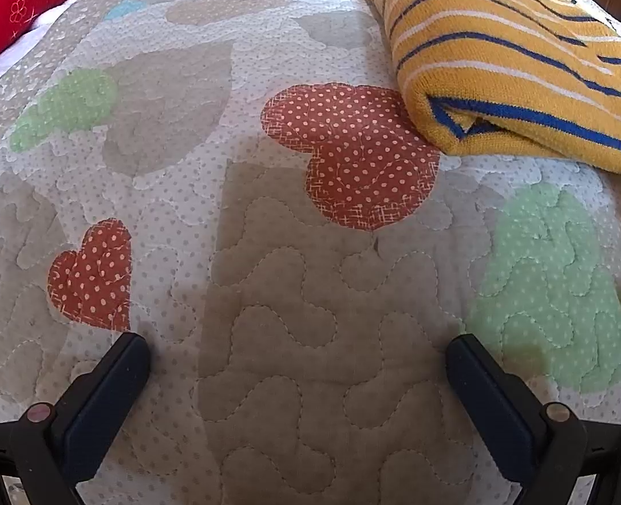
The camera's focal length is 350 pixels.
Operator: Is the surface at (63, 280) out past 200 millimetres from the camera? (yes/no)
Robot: no
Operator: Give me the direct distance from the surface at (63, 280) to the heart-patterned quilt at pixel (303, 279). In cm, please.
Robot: 10
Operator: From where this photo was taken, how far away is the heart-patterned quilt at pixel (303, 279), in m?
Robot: 0.12
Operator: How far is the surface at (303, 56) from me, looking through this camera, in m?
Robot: 0.20
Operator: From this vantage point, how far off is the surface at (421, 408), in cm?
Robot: 10
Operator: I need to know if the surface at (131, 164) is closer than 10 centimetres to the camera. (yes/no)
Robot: no
